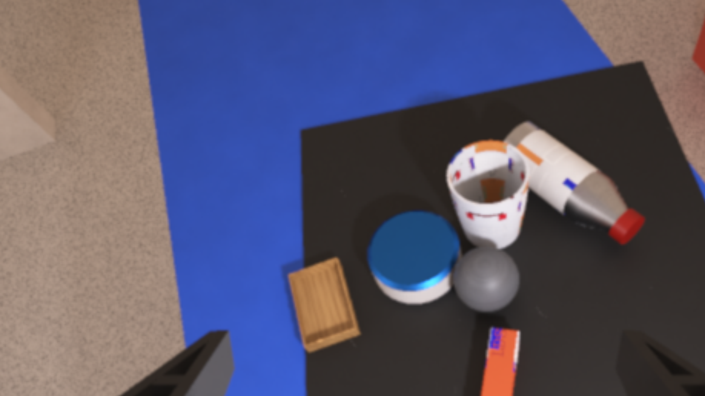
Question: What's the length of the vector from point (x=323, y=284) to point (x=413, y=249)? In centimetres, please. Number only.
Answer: 10

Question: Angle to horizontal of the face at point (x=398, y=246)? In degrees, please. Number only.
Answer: 0

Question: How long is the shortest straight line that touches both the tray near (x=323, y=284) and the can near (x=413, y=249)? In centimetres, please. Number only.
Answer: 3

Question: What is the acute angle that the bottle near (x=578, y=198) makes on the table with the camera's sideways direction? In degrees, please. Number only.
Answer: 53

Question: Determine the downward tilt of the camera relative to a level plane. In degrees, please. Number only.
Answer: 52

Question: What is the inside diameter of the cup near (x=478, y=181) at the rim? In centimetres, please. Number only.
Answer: 6

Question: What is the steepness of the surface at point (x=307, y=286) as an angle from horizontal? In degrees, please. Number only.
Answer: 1

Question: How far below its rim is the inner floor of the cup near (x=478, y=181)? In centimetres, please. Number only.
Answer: 8

